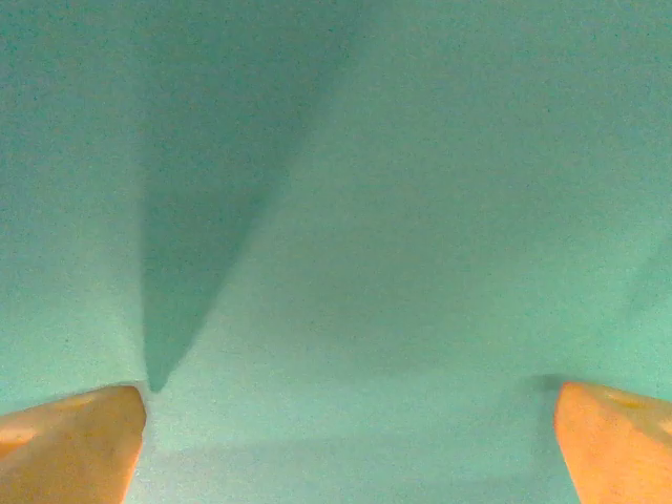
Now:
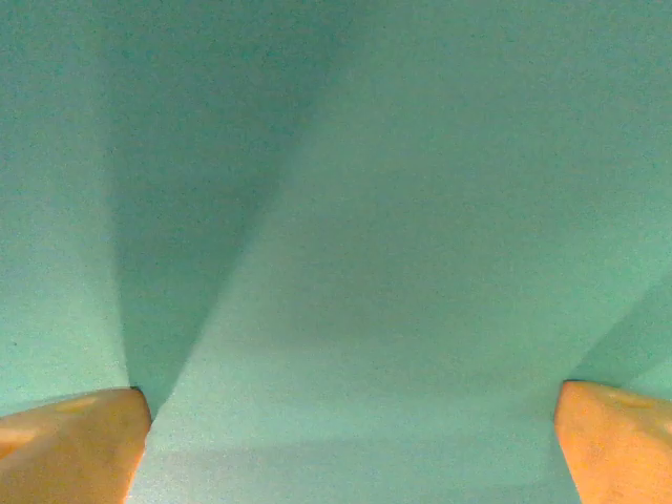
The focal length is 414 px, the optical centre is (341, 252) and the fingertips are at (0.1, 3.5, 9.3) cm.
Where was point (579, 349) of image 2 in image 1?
[571, 348]
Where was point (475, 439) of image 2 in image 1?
[470, 436]
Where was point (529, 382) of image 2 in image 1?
[524, 381]
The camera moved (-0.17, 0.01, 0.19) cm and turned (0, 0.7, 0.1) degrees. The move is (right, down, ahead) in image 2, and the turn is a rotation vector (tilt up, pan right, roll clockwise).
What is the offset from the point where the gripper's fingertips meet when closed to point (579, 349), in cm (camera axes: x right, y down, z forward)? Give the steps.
Match in image 1: (571, 348)
Lens distortion: small
Corrected for the turn = (571, 348) rotated by (0, -0.7, -0.1) degrees = (565, 347)
Parallax in x = 565 - 579 = -14 px
Pixels from centre = 565 - 341 = 224 px
Depth = (focal length × move right - pixels from centre × move ahead) / parallax = (414 × (-0.17) - 224 × 0.19) / (-14) = (-70.38 - 42.56) / (-14) = -112.94 / (-14) = 8.1 cm
Right of the camera = (x - centre x) × depth / focal length = (579 - 341) × 8.1 / 414 = 4.7 cm
Down from the camera = (y - centre y) × depth / focal length = (349 - 252) × 8.1 / 414 = 1.9 cm
From the fingertips = (right, down, depth) - fingertips = (4.7, 1.9, 8.1) - (0.1, 3.5, 9.3) = (4.6, -1.6, -1.2) cm
Is that point where the fingertips would close? no
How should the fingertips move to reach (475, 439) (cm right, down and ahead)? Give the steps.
Match in image 1: (470, 436)
Lens distortion: small
Corrected for the turn = (470, 436) rotated by (0, -0.7, -0.1) degrees = (465, 435)
Parallax in x = 465 - 475 = -10 px
Pixels from centre = 465 - 341 = 124 px
Depth = (focal length × move right - pixels from centre × move ahead) / parallax = (414 × (-0.17) - 124 × 0.19) / (-10) = (-70.38 - 23.56) / (-10) = -93.94 / (-10) = 9.4 cm
Right of the camera = (x - centre x) × depth / focal length = (475 - 341) × 9.4 / 414 = 3.0 cm
Down from the camera = (y - centre y) × depth / focal length = (439 - 252) × 9.4 / 414 = 4.2 cm
From the fingertips = (right, down, depth) - fingertips = (3.0, 4.2, 9.4) - (0.1, 3.5, 9.3) = (2.9, 0.7, 0.1) cm
Is that point where the fingertips would close? maybe
